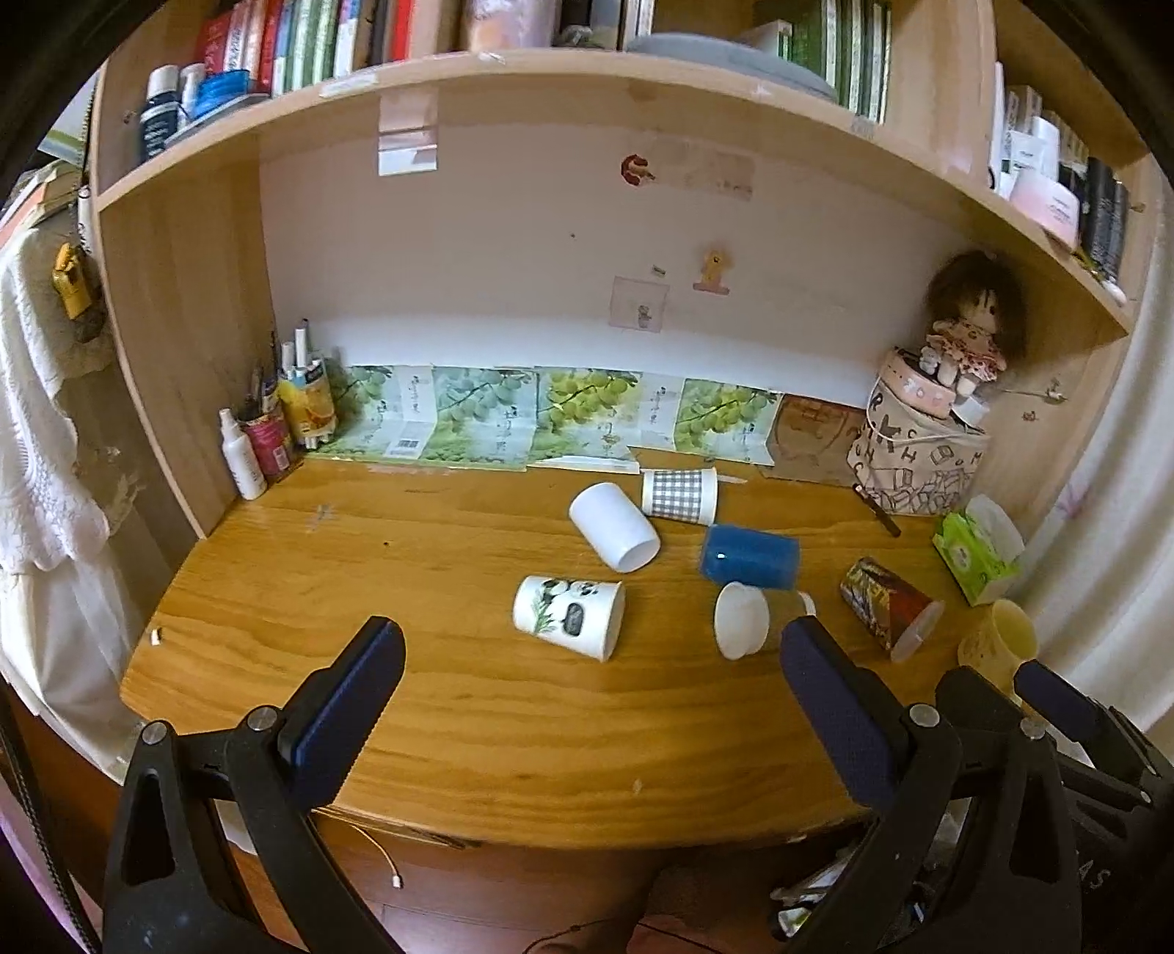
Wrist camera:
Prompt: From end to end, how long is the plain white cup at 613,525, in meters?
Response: 0.101

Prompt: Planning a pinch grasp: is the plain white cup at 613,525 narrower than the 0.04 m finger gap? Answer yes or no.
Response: no

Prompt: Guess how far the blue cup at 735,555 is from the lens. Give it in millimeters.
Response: 435

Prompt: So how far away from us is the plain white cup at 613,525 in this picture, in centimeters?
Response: 45.7

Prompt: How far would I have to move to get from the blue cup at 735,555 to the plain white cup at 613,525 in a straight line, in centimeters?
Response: 12.8

